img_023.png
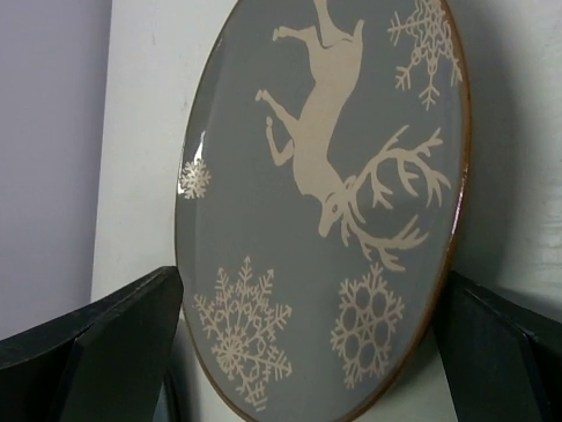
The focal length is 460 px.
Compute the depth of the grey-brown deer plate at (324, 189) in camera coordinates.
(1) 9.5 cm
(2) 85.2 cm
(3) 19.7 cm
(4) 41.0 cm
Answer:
3
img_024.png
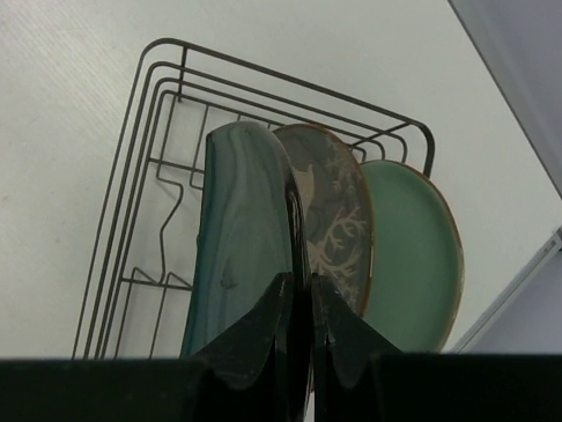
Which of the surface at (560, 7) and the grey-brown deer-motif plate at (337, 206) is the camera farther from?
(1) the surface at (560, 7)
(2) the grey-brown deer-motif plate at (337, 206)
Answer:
1
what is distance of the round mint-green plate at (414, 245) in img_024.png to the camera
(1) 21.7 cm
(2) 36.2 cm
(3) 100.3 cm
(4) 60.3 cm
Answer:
2
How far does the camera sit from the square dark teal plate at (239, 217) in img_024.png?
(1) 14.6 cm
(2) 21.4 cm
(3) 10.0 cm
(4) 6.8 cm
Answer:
2
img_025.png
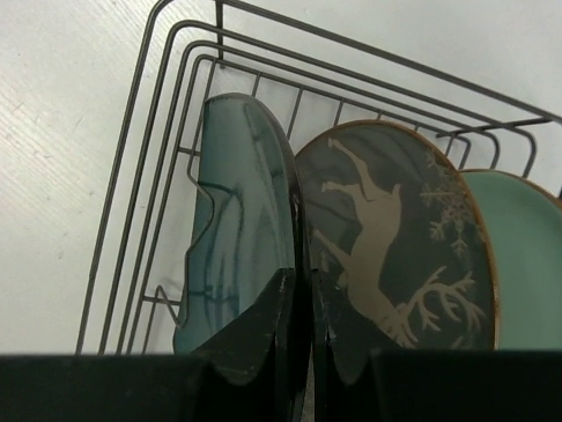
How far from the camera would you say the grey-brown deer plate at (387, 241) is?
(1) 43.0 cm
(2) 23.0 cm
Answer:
2
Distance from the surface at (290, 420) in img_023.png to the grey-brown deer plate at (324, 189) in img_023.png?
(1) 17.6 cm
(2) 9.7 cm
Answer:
2
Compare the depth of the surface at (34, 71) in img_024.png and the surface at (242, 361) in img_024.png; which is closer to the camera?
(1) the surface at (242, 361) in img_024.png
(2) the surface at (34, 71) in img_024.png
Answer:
1
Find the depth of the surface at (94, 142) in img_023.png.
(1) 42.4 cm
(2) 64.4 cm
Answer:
2
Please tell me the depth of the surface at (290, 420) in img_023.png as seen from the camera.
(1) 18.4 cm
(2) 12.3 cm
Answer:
1
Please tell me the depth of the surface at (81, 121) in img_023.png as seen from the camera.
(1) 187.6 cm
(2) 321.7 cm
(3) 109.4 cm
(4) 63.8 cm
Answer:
4
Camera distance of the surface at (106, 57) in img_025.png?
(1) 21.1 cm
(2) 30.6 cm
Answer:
2
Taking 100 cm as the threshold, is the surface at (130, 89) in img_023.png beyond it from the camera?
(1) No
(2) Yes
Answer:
1
